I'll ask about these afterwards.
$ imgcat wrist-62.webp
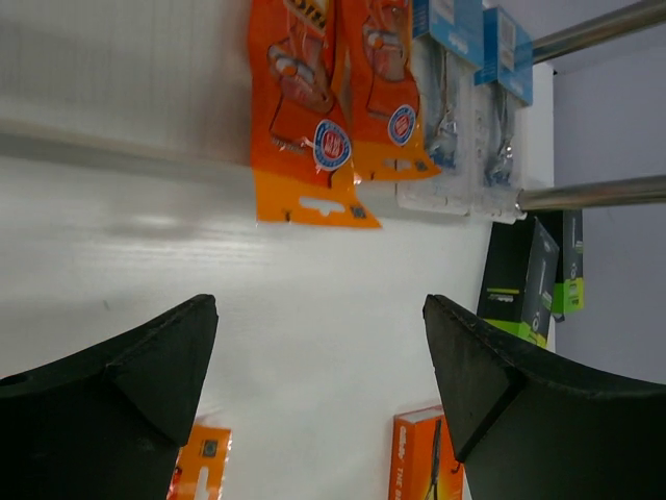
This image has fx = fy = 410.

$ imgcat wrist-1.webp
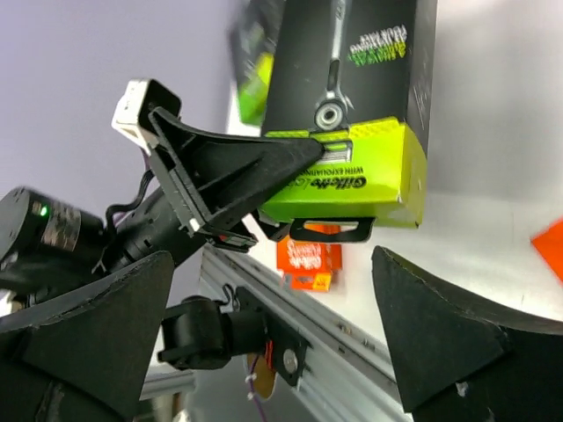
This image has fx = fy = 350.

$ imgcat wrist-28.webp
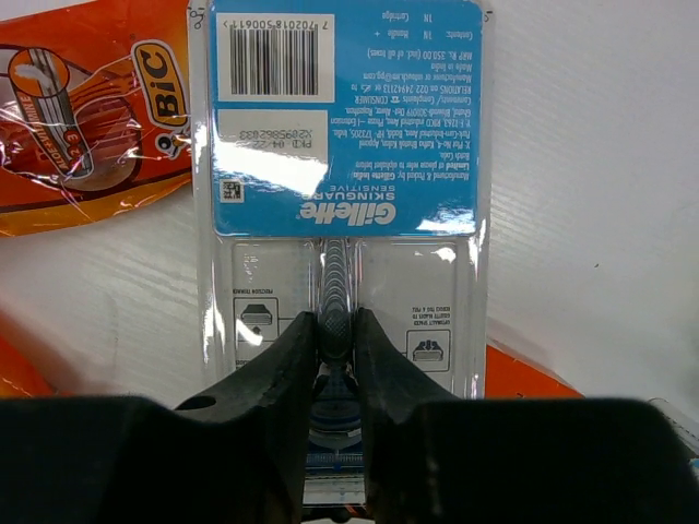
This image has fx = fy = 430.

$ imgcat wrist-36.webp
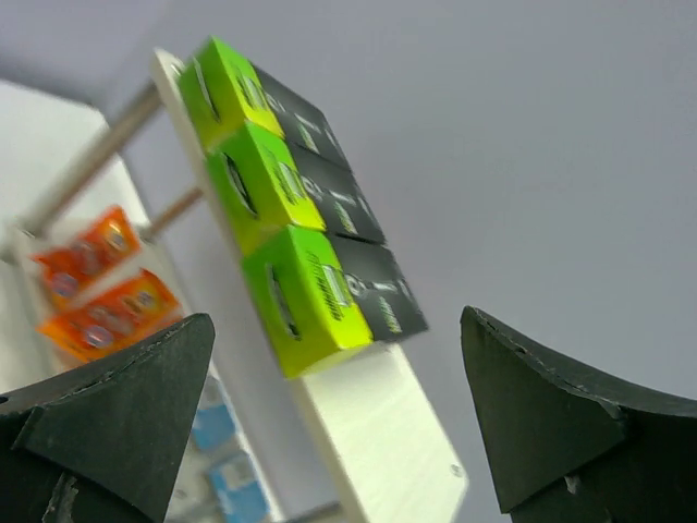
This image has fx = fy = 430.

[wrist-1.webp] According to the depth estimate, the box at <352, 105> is 202 mm from the camera.
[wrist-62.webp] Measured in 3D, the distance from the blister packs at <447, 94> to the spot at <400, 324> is 208 mm.
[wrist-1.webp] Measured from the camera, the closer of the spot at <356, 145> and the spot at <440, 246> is the spot at <356, 145>.
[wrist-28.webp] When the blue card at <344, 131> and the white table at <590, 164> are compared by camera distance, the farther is the white table.
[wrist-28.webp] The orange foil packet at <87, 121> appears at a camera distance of 144 mm.
